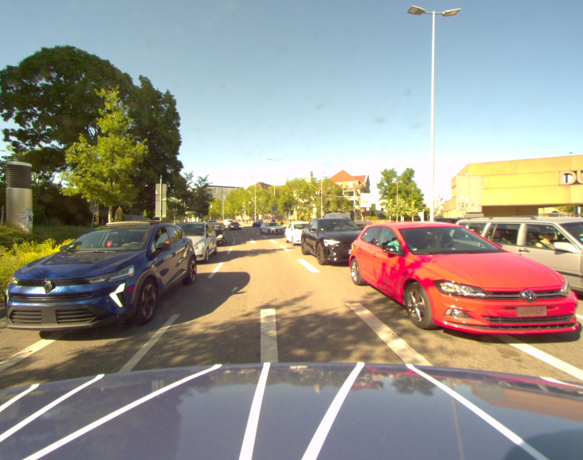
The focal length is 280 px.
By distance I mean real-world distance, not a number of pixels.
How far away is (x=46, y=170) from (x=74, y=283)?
1339 inches

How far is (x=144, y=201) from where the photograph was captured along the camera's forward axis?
108ft

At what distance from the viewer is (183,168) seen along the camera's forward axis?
31754 millimetres

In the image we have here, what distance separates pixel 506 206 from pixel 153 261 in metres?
39.7

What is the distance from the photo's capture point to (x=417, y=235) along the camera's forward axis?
5.00 m

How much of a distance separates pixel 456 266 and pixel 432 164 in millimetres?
12367

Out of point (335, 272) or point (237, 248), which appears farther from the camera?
point (237, 248)

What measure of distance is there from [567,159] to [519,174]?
373cm

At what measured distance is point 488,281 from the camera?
3644 millimetres

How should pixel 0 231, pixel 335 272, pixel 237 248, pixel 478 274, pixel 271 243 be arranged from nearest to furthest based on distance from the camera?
1. pixel 478 274
2. pixel 335 272
3. pixel 0 231
4. pixel 237 248
5. pixel 271 243

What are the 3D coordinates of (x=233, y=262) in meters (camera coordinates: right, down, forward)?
(-2.43, 1.34, 11.15)

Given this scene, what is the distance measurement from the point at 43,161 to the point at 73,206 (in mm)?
6801

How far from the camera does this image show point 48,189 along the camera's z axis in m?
31.3

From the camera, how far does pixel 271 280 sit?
7680 mm

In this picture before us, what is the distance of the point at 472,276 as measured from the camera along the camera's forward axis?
375cm

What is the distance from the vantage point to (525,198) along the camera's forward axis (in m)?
30.7

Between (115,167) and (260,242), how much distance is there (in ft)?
43.6

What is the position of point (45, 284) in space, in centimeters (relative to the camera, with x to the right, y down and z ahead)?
(-311, 69, 323)

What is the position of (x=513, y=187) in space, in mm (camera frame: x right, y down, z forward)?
(22827, -4409, 31064)

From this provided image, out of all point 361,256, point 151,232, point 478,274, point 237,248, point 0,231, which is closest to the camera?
point 478,274

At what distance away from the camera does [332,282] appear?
24.4ft

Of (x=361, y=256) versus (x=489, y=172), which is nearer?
(x=361, y=256)
